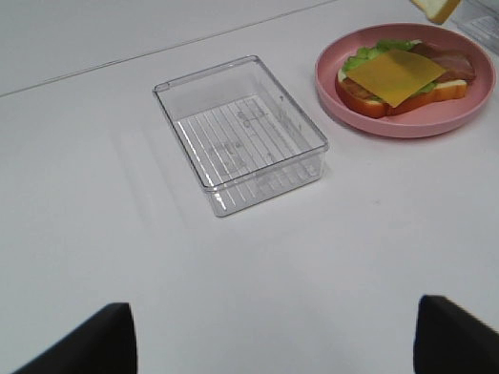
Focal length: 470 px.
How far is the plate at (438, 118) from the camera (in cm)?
54.1
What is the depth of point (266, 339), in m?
0.385
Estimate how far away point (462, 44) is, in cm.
59.4
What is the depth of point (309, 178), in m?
0.494
